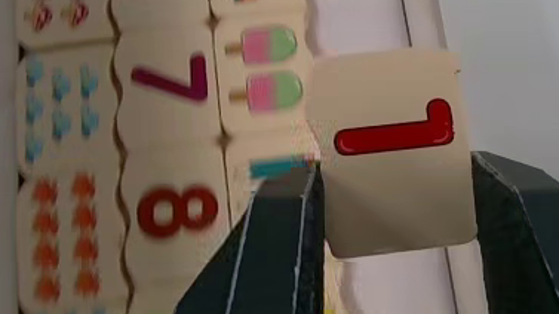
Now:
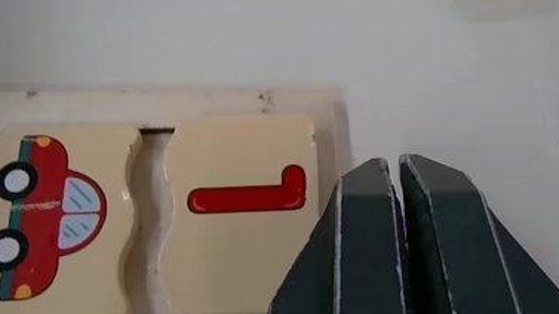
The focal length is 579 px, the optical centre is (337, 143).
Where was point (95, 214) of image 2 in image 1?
out of view
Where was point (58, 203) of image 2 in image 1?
out of view
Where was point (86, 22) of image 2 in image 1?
out of view
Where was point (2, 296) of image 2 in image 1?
out of view
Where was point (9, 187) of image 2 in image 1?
out of view
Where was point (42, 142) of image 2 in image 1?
out of view
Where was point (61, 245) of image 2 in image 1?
out of view
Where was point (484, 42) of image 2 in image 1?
out of view
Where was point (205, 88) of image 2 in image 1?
out of view
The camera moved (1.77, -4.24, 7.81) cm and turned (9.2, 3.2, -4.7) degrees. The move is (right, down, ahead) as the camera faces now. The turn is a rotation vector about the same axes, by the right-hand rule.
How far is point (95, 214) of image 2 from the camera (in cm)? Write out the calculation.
Match in image 1: out of view, so can't triangulate
Depth by eye: about 9.9 cm
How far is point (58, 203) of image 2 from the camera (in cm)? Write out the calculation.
Match in image 1: out of view, so can't triangulate
Depth by eye: about 9.9 cm
